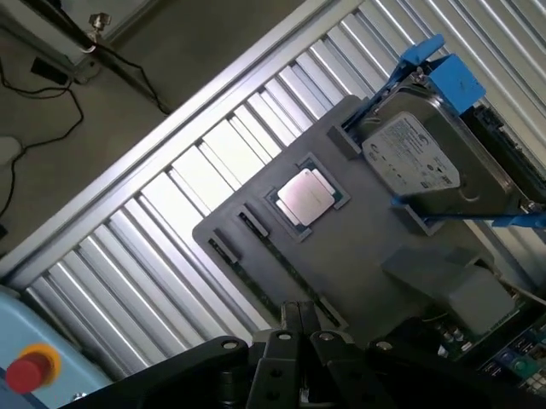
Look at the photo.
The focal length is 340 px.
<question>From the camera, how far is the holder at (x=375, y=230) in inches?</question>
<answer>12.6</answer>
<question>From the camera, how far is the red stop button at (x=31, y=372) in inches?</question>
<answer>10.6</answer>
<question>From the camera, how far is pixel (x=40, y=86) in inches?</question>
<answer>46.4</answer>
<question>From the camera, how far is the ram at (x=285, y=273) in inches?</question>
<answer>12.6</answer>
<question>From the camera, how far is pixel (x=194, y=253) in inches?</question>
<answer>12.9</answer>
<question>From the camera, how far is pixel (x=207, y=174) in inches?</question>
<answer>12.9</answer>
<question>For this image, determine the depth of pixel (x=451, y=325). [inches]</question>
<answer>10.3</answer>
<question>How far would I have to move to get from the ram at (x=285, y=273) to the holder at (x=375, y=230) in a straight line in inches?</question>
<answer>3.8</answer>
